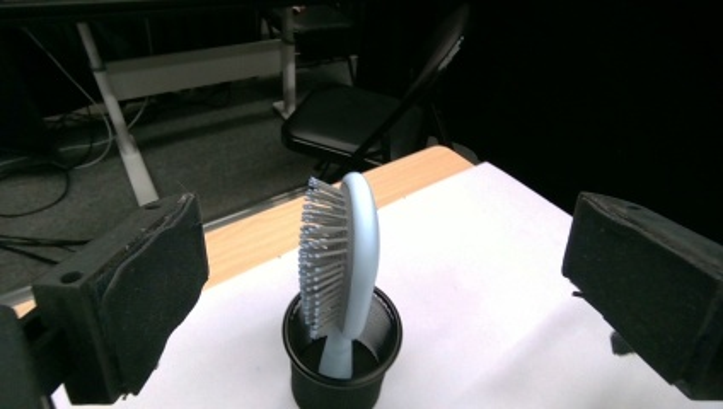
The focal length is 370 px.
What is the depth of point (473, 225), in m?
0.513
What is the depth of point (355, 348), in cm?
35.8
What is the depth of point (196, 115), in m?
1.818
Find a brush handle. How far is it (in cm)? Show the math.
Pixel: (335, 367)
Edge pixels: (323, 352), (352, 352)
Size in pixels = 352 - 323 = 29 px
Actual size ≈ 2.0 cm
Depth = focal length * actual size / size in pixels = 370 * 2.0 / 29 = 25.5 cm
